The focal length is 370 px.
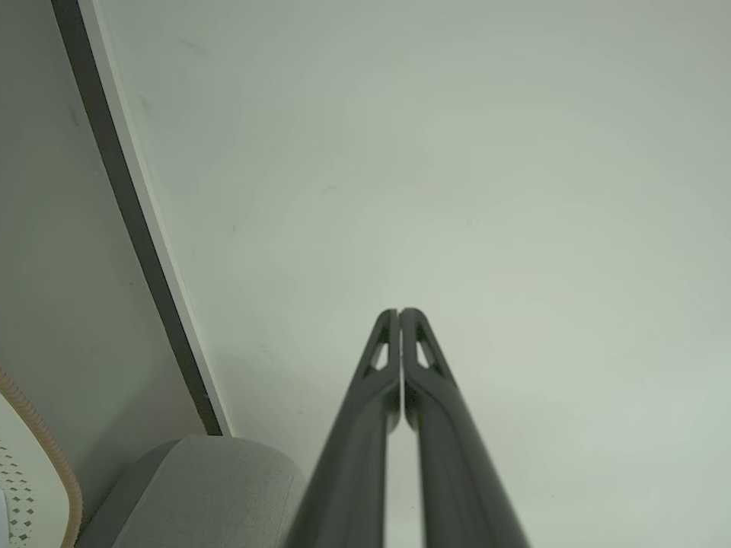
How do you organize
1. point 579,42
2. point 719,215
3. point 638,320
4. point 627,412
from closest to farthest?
1. point 579,42
2. point 719,215
3. point 638,320
4. point 627,412

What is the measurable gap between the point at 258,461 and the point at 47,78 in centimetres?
67.1

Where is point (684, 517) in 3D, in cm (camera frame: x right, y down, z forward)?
(96.0, 73.3, 98.2)

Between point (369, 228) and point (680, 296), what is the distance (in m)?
0.605

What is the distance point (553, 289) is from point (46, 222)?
832mm

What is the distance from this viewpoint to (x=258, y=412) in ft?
3.056

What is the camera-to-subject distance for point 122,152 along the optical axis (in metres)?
0.635

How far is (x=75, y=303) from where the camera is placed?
60.4 centimetres

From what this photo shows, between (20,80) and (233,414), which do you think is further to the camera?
(233,414)

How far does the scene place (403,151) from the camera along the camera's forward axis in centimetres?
59.9

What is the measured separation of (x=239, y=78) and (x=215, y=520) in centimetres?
66.2

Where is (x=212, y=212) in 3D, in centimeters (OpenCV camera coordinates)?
(-26.8, -10.9, 68.3)

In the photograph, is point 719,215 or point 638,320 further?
point 638,320

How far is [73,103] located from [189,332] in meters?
0.446

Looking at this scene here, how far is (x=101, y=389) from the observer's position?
65.1 cm

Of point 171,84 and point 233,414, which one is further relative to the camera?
point 233,414

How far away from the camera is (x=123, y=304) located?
0.706m

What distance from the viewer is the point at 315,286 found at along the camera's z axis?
73.7 centimetres

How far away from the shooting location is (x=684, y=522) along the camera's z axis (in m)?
0.995

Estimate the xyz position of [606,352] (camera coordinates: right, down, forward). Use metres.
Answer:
(0.509, 0.164, 0.739)

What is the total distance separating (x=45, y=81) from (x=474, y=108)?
61.7cm

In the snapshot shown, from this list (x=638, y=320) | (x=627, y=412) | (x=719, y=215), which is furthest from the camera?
(x=627, y=412)

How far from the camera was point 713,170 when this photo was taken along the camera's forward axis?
54.8 cm
